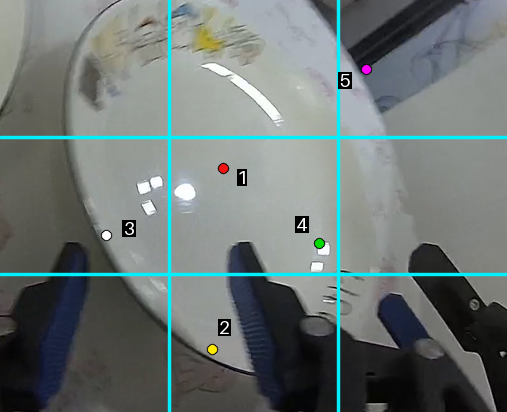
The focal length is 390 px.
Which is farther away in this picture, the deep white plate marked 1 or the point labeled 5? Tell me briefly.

The point labeled 5 is further away.

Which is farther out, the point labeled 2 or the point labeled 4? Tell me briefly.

The point labeled 4, I'd say.

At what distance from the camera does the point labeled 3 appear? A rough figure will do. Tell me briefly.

Its depth is about 10 centimetres.

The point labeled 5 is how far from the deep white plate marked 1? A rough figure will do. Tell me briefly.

About 198 centimetres.

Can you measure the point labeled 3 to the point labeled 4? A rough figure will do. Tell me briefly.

Close to 16 centimetres.

